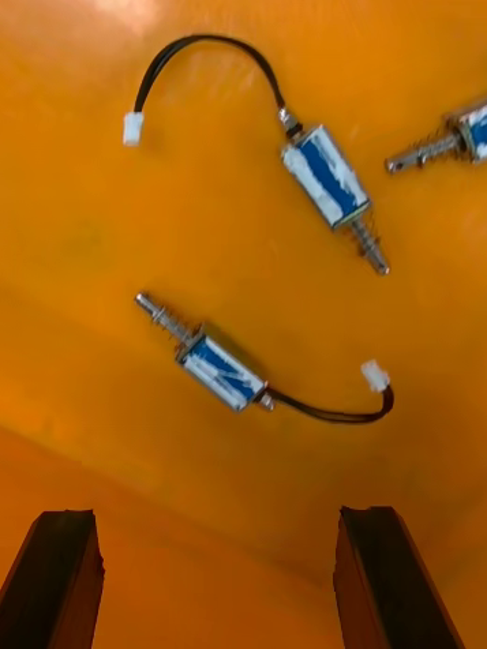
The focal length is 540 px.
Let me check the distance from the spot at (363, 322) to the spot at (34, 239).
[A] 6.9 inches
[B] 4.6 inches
[B]

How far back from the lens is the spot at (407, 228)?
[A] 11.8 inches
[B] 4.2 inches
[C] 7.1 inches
[C]

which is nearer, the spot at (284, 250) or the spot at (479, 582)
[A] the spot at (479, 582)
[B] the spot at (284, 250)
[B]

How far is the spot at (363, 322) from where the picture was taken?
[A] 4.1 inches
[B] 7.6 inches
[B]

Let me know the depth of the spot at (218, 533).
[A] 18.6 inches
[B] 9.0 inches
[B]

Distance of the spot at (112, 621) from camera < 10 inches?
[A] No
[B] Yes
[B]

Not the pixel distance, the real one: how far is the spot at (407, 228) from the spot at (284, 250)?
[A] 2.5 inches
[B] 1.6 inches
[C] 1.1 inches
[B]

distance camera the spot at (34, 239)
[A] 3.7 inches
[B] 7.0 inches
[B]

